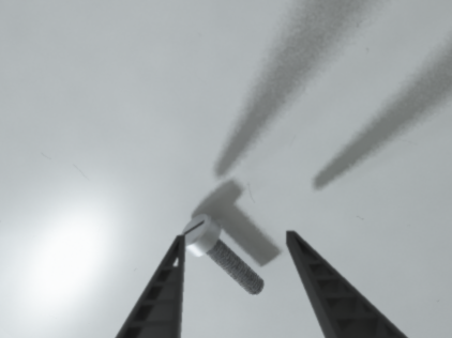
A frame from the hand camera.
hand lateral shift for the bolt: Left 1.0 centimetres
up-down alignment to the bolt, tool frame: Down 0.2 centimetres
